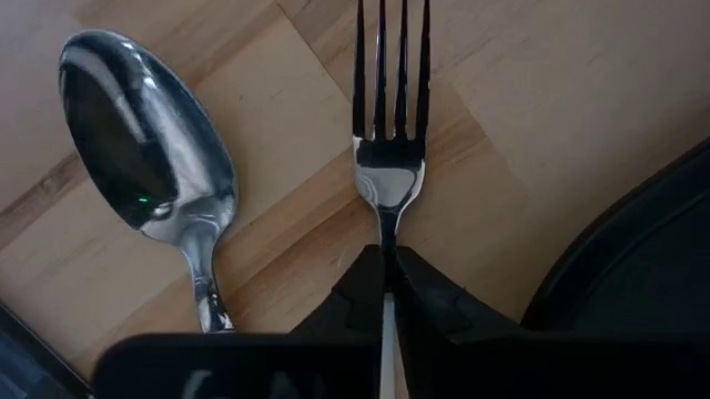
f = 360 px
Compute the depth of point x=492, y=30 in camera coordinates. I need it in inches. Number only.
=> 3.6
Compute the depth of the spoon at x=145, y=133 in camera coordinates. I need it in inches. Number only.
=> 3.4
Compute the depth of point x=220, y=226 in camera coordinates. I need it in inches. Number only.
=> 3.9
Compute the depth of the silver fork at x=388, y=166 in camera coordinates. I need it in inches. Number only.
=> 3.8
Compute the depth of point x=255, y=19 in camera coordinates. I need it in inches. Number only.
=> 3.8
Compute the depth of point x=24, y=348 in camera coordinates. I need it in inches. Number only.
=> 4.6
